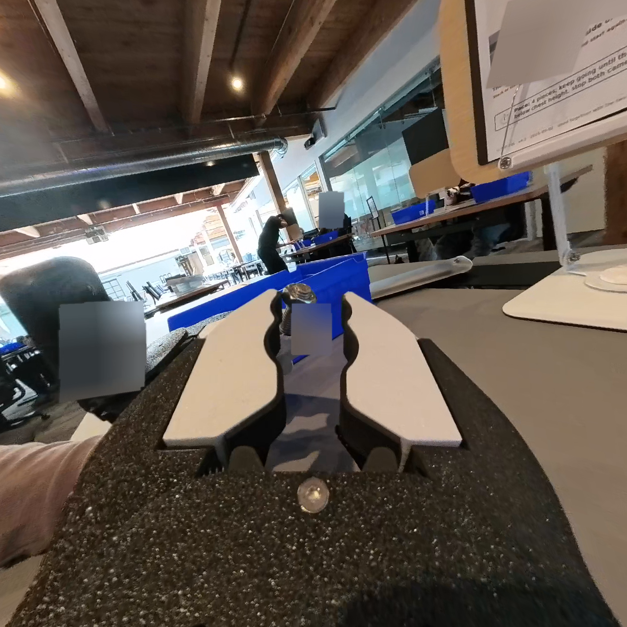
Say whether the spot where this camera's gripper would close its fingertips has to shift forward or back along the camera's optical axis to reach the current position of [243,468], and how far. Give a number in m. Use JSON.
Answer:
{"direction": "back", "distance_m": 0.087}

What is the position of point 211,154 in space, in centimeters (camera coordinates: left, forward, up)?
(170.9, 440.5, 265.5)

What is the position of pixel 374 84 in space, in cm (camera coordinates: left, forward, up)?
(-93.2, 404.5, 351.8)

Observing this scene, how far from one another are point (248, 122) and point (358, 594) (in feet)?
19.707

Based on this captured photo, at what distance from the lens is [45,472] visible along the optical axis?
21.7 cm

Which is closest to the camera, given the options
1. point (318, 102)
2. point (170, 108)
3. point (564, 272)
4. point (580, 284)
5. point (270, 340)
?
point (270, 340)

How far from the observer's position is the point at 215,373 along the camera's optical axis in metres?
0.079

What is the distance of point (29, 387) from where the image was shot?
340.2cm

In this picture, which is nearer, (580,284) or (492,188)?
(580,284)

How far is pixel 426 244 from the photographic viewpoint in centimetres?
270.0

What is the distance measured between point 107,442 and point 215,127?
223.18 inches

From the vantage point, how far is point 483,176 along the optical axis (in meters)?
0.335

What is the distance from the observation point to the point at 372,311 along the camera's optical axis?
10.8cm

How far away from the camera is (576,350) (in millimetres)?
213

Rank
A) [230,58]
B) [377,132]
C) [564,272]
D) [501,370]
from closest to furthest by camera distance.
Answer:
[501,370] → [564,272] → [230,58] → [377,132]

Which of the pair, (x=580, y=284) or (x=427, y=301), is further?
(x=427, y=301)

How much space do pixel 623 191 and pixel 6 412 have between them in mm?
6140

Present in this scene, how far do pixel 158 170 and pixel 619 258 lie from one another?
5.672 m

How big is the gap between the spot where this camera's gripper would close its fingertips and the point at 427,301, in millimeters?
325

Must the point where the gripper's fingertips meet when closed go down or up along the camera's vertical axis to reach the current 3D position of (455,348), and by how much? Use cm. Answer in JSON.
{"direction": "down", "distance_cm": 4.6}

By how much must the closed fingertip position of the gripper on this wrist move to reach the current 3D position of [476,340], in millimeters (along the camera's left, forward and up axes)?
(-170, 131, -38)

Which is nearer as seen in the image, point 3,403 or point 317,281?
point 317,281

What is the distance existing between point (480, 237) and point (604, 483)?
2047mm

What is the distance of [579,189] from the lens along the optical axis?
277.6 centimetres

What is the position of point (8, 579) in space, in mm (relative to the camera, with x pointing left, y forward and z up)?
(221, 190, -192)

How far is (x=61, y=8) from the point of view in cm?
231.3

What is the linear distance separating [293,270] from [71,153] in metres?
4.934
